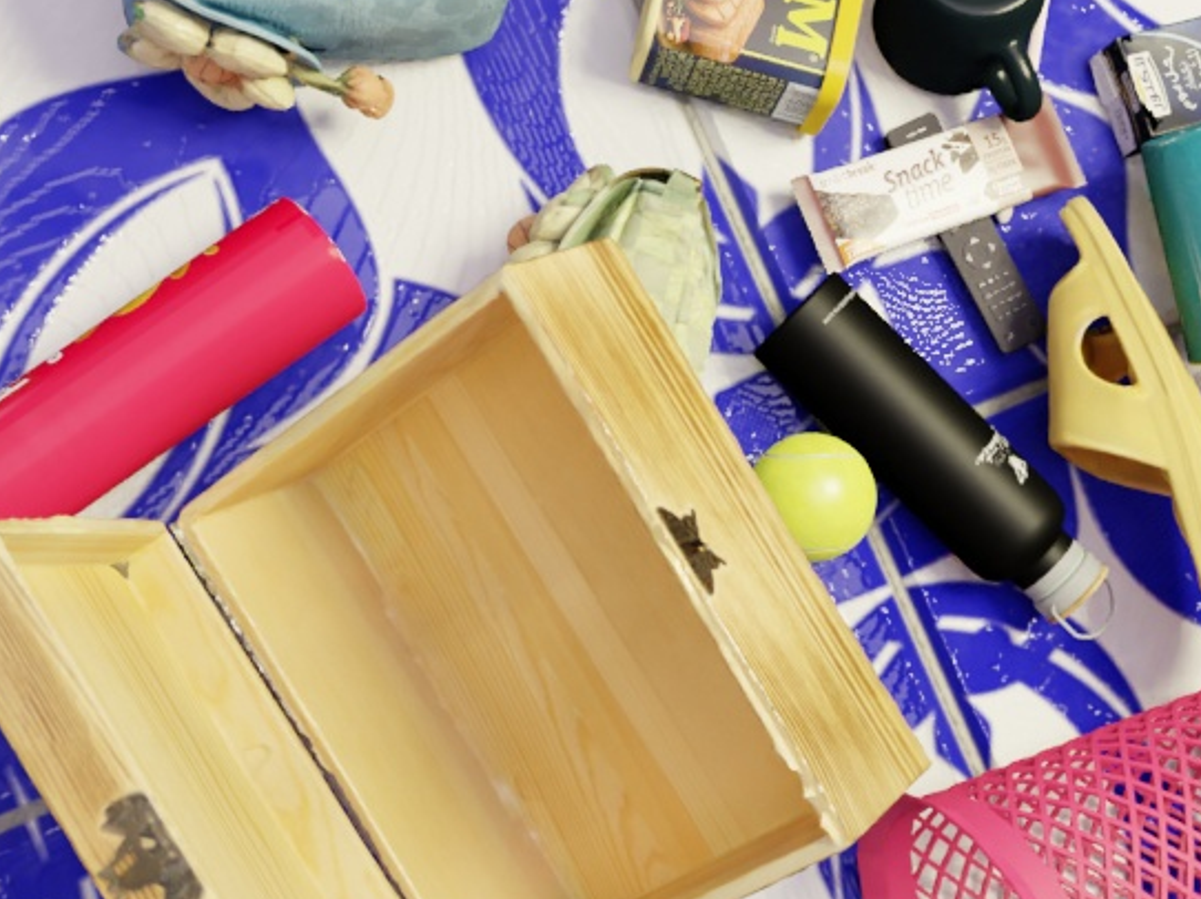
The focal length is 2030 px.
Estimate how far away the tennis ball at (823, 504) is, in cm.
102.7
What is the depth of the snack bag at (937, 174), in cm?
108.3
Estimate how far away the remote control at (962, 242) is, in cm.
109.9
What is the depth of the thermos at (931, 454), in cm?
105.1
